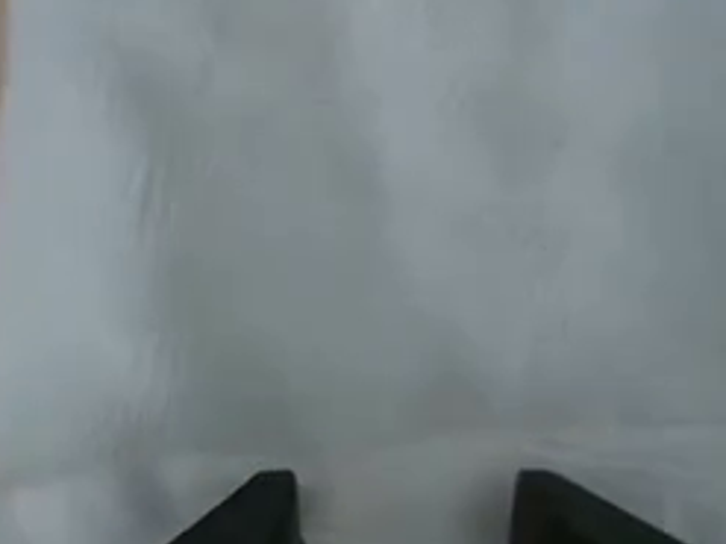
- What's the 3D distance pixel (698, 110) to pixel (698, 169) in centimeters? Leave out the unit.
= 0.7
- Give the depth of the towel near (583, 177) relative to the camera. Answer in centimeters. Leave out the unit.
= 12.5
- Report the depth value at pixel (698, 169). Answer in centimeters. Leave out the unit.
= 12.4
- I want to know how far pixel (518, 169) is from the camera. Answer in centimeters. Leave out the unit.
= 12.6
- What's the camera depth reading for pixel (551, 230) in centimeters? Leave out the unit.
= 12.6
